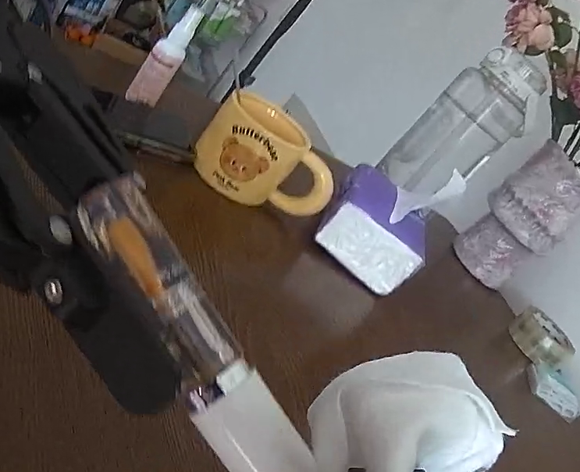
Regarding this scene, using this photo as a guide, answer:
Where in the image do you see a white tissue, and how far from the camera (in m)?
(419,413), 0.135 m

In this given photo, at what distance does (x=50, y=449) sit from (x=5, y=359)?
0.184 ft

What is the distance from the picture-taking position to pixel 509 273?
2.810ft

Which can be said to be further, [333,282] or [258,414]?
[333,282]

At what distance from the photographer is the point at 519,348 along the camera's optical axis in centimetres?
75.4

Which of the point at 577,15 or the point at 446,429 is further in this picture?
the point at 577,15

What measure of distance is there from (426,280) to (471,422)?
59.3cm

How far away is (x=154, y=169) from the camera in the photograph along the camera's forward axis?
0.52 metres

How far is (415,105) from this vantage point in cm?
119.5

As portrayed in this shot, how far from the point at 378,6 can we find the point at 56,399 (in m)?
1.35

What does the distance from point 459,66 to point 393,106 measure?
17.5 cm

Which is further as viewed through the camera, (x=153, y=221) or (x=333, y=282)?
(x=333, y=282)

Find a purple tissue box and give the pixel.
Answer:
[372, 234]

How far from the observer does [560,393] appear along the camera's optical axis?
66.8 centimetres

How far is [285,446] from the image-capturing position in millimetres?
144

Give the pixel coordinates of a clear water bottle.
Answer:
[466, 116]

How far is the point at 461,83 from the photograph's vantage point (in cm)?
69.1

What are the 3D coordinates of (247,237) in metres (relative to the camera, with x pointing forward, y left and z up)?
(0.528, 0.038, -0.001)

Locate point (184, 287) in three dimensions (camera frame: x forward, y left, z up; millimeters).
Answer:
(151, 28, -13)

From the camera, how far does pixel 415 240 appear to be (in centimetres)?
59.1

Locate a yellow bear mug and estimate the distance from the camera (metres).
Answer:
[259,151], 0.538 metres
